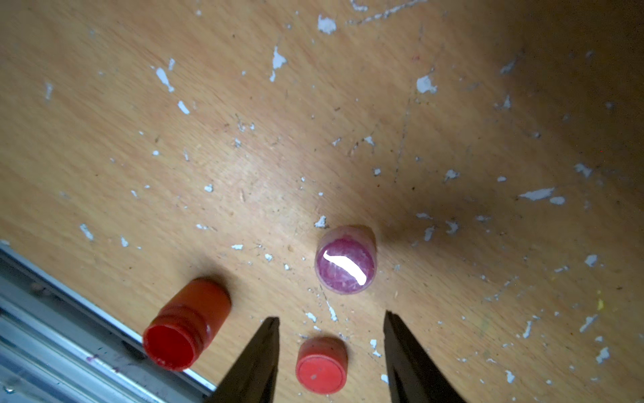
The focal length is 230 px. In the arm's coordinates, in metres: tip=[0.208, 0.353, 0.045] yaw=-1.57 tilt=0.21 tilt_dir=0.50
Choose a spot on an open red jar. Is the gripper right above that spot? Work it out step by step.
Open red jar: pixel (188, 331)
Where the gripper would land: (332, 289)
Offset right in the picture ≈ -0.074 m
Offset up in the picture ≈ -0.020 m
Picture right, in the arm's axes = (cos(yaw), sin(yaw)) = (cos(-1.57), sin(-1.57)) = (0.001, -1.000)
Picture up, in the arm's axes = (-sin(yaw), cos(yaw)) = (1.000, 0.001)
Move = offset right × picture right + offset up × picture up = -0.074 × (0.001, -1.000) + (-0.020) × (1.000, 0.001) = (-0.020, 0.074) m
Target = tip + move = (0.208, 0.353) + (-0.020, 0.074) = (0.188, 0.427) m
Length of the move = √((-0.020)² + 0.074²) = 0.077 m
Lined up (within 0.02 m)? 0.077 ≥ 0.02, so no
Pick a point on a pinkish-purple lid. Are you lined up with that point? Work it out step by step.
Pinkish-purple lid: pixel (345, 259)
Where the gripper would land: (332, 289)
Offset right in the picture ≈ 0.007 m
Offset up in the picture ≈ 0.017 m
Picture right, in the arm's axes = (cos(yaw), sin(yaw)) = (cos(-1.57), sin(-1.57)) = (0.001, -1.000)
Picture up, in the arm's axes = (-sin(yaw), cos(yaw)) = (1.000, 0.001)
Move = offset right × picture right + offset up × picture up = 0.007 × (0.001, -1.000) + 0.017 × (1.000, 0.001) = (0.017, -0.007) m
Target = tip + move = (0.208, 0.353) + (0.017, -0.007) = (0.225, 0.346) m
Length of the move = √(0.017² + (-0.007)²) = 0.018 m
Lined up (within 0.02 m)? 0.018 < 0.02, so yes
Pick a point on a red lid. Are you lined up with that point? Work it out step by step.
Red lid: pixel (322, 366)
Where the gripper would land: (332, 289)
Offset right in the picture ≈ -0.005 m
Offset up in the picture ≈ -0.057 m
Picture right, in the arm's axes = (cos(yaw), sin(yaw)) = (cos(-1.57), sin(-1.57)) = (0.001, -1.000)
Picture up, in the arm's axes = (-sin(yaw), cos(yaw)) = (1.000, 0.001)
Move = offset right × picture right + offset up × picture up = -0.005 × (0.001, -1.000) + (-0.057) × (1.000, 0.001) = (-0.057, 0.005) m
Target = tip + move = (0.208, 0.353) + (-0.057, 0.005) = (0.151, 0.358) m
Length of the move = √((-0.057)² + 0.005²) = 0.057 m
Lined up (within 0.02 m)? 0.057 ≥ 0.02, so no
